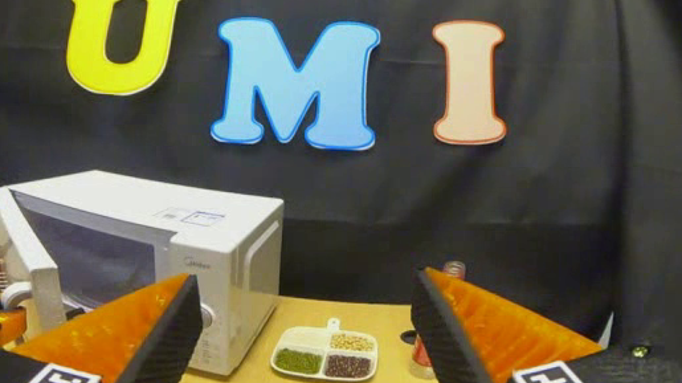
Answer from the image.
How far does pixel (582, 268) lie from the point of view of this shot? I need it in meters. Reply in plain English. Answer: Approximately 0.849 m.
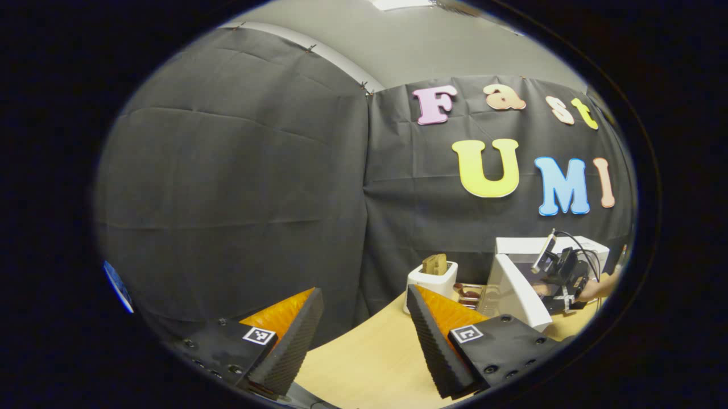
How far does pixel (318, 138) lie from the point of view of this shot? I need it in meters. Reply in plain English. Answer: Approximately 0.787 m.
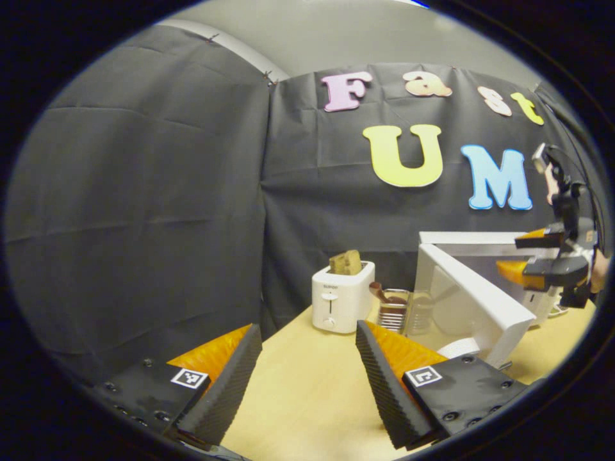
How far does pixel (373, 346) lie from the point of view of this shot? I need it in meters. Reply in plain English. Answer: Approximately 0.098 m.
